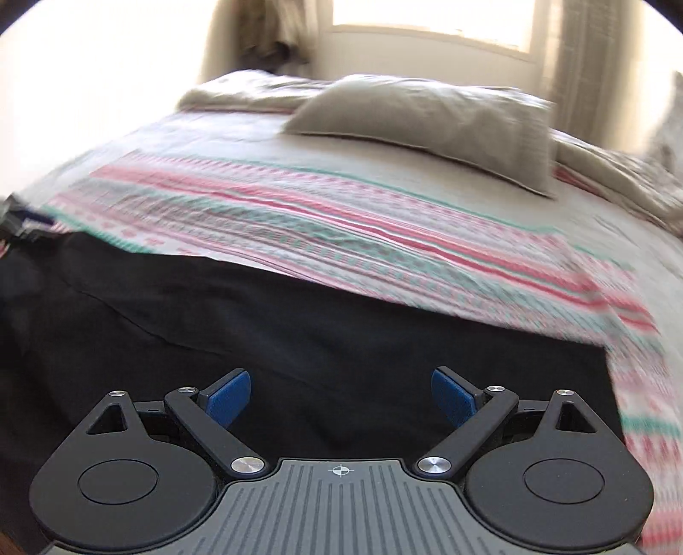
distance the point at <591, 128> and the point at <331, 511>
[a] 4.280 m [b] 1.363 m [c] 2.415 m [d] 0.769 m
[c]

In terms of depth, which comes first from the camera: the point at <331, 511> or the point at <591, 128>?
[a] the point at <591, 128> [b] the point at <331, 511>
[b]

What's the depth of the point at <410, 154> in this frame?
[a] 0.604 m [b] 1.315 m
[a]

How far does the point at <366, 316> lie from the point of view of this shot?
[a] 0.080 m [b] 0.493 m [c] 0.270 m [d] 0.147 m
[c]

